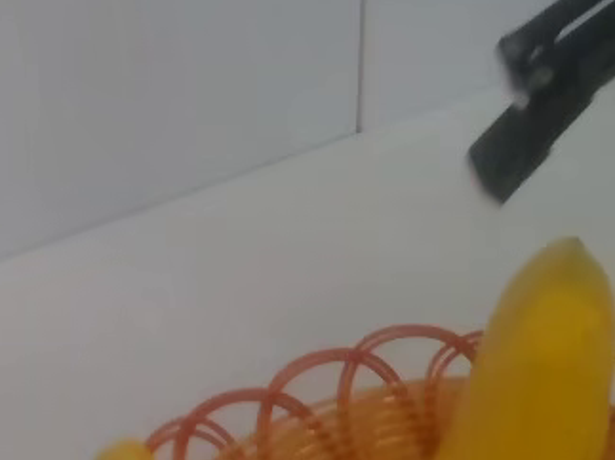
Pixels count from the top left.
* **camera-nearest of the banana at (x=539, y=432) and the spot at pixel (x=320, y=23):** The banana at (x=539, y=432)
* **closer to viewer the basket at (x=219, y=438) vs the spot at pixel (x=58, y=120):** The basket at (x=219, y=438)
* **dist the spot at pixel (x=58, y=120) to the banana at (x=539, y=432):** 29.8 centimetres
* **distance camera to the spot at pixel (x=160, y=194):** 59.3 centimetres
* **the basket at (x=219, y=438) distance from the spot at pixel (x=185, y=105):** 29.2 centimetres
